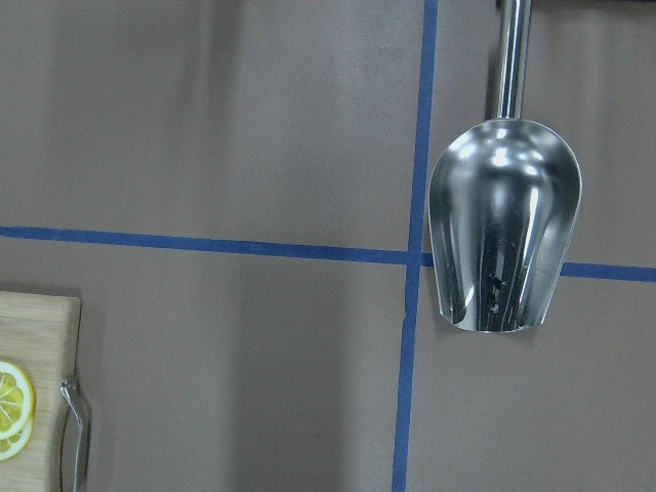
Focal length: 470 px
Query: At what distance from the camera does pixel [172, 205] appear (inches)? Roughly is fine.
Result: 15 inches
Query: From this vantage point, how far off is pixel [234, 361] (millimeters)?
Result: 362 millimeters
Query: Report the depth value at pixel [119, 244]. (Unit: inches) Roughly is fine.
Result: 15 inches
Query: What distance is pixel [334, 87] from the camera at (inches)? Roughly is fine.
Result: 14 inches
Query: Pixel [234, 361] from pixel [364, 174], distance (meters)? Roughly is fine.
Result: 0.17 meters
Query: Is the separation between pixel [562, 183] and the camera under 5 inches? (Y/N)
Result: N
